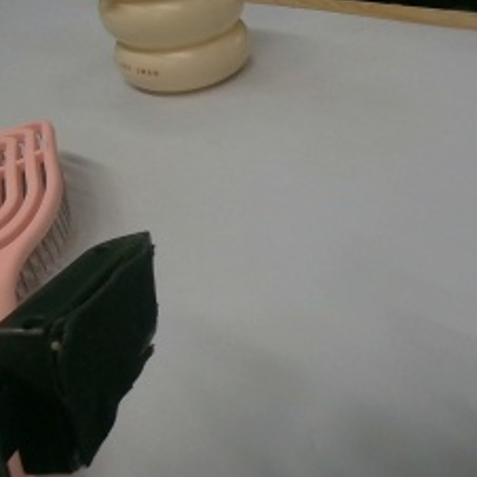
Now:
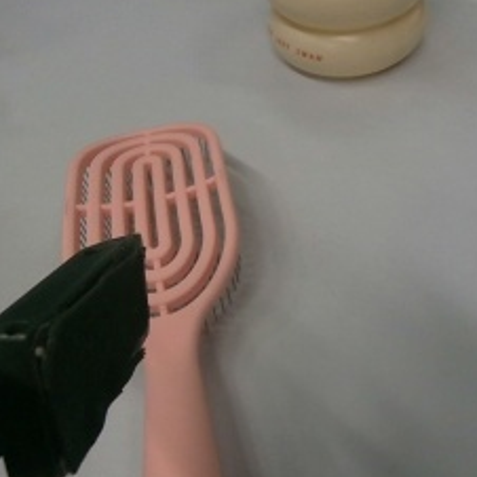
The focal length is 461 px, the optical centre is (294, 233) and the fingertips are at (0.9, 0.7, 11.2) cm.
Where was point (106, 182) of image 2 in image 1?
out of view
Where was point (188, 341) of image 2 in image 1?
[5, 274]
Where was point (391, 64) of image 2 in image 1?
[223, 78]
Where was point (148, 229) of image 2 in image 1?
out of view
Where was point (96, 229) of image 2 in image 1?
out of view
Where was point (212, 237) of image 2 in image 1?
[34, 190]
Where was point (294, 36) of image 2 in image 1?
[133, 58]
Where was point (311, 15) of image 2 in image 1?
[142, 35]
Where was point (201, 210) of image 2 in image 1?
[27, 173]
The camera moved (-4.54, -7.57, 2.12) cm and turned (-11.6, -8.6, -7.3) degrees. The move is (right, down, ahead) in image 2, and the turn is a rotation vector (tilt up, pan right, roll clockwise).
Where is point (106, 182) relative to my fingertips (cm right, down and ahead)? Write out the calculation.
Same point in image 1: out of view, so can't triangulate
Depth: about 21.4 cm
Right of the camera = (x - centre x) * depth / focal length = (106 - 294) * 21.4 / 461 = -8.7 cm
Down from the camera = (y - centre y) * depth / focal length = (182 - 233) * 21.4 / 461 = -2.4 cm
Offset = (right, down, depth) - fingertips = (-8.7, -2.4, 21.4) - (0.9, 0.7, 11.2) = (-9.6, -3.1, 10.2) cm
Is that point where the fingertips would close? no
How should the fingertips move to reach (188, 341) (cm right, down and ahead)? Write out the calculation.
Same point in image 1: (5, 274)
Lens distortion: small
Corrected for the turn = (5, 274) rotated by (11.6, 8.6, 7.3) degrees = (95, 150)
Shift in y = 150 - 341 = -191 px
Pixels from centre = 150 - 233 = -83 px
Depth = (focal length * move down - pixels from centre * move ahead) / shift = (461 * (-7.57) - (-83) * 2.12) / (-191) = (-3489.77 - (-175.96)) / (-191) = -3313.81 / (-191) = 17.3 cm
Right of the camera = (x - centre x) * depth / focal length = (188 - 294) * 17.3 / 461 = -4.0 cm
Down from the camera = (y - centre y) * depth / focal length = (341 - 233) * 17.3 / 461 = 4.1 cm
Offset = (right, down, depth) - fingertips = (-4.0, 4.1, 17.3) - (0.9, 0.7, 11.2) = (-4.9, 3.4, 6.1) cm
Is that point where the fingertips would close? no
